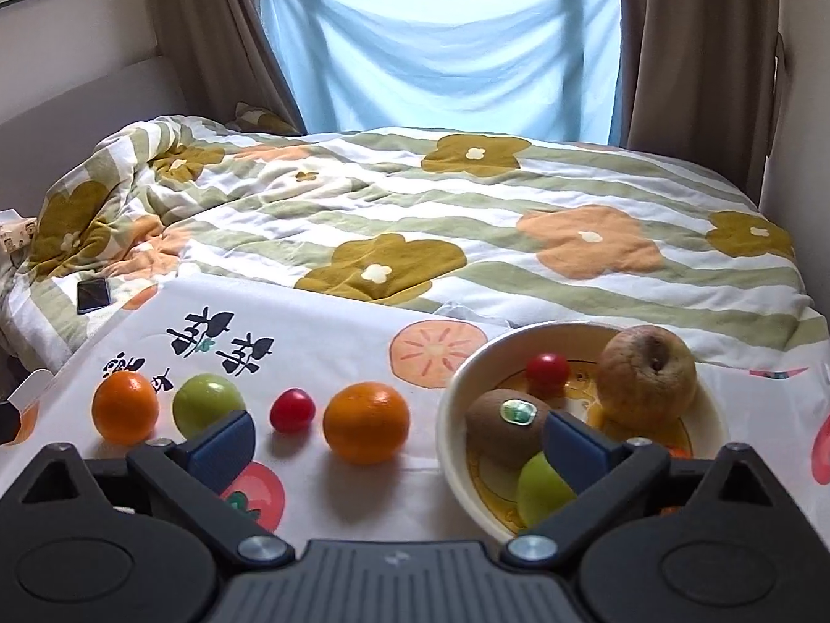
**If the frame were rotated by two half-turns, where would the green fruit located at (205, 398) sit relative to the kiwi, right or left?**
Left.

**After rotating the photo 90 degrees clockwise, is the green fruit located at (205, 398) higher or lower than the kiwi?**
Higher.

